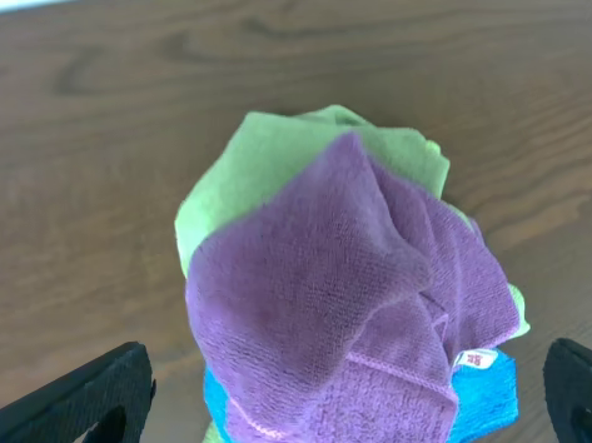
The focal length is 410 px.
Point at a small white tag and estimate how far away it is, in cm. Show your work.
Location: (477, 358)
Endpoints: (457, 359), (496, 359)
Apparent span = 496 - 457 = 39 px
True span ≈ 2.2 cm
Distance = focal length · true span / apparent span = 410 · 2.2 / 39 = 23.1 cm
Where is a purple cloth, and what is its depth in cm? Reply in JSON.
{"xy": [347, 285], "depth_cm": 16.4}
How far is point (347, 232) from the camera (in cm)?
17.1
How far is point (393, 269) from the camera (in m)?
0.161
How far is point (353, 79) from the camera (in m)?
0.371
